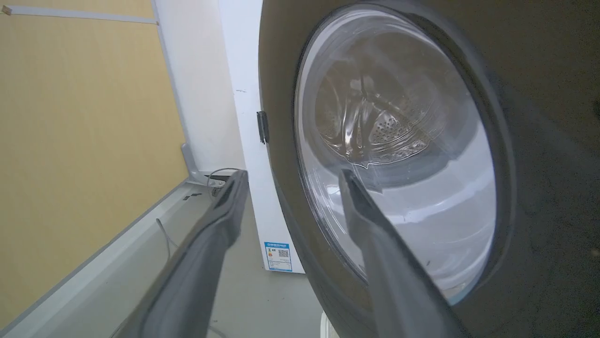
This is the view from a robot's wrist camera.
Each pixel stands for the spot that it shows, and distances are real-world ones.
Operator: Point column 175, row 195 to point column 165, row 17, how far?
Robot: 767 millimetres
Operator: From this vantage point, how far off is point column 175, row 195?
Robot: 1083 millimetres
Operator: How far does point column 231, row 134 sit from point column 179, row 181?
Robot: 333 millimetres
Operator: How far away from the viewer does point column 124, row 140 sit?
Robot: 800 millimetres
